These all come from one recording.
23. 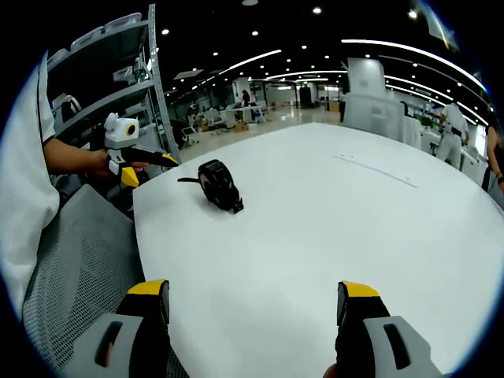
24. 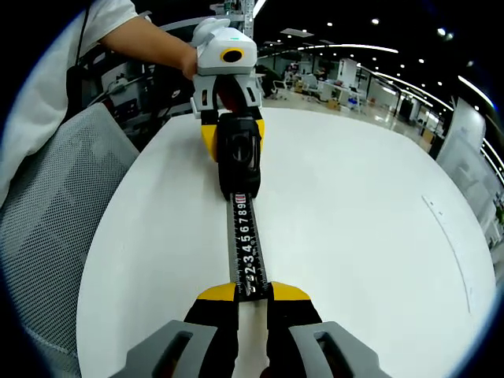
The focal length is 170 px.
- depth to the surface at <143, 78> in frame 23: 67 centimetres
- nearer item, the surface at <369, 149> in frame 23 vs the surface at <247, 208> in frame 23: The surface at <247, 208> in frame 23
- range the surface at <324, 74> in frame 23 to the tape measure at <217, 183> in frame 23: 647 centimetres
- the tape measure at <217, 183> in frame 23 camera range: 30 centimetres
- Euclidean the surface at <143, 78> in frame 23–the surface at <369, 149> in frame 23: 129 centimetres
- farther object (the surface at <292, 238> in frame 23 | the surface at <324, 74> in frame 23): The surface at <324, 74> in frame 23
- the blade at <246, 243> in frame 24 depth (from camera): 14 centimetres
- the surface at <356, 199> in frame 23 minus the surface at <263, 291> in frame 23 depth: 11 centimetres
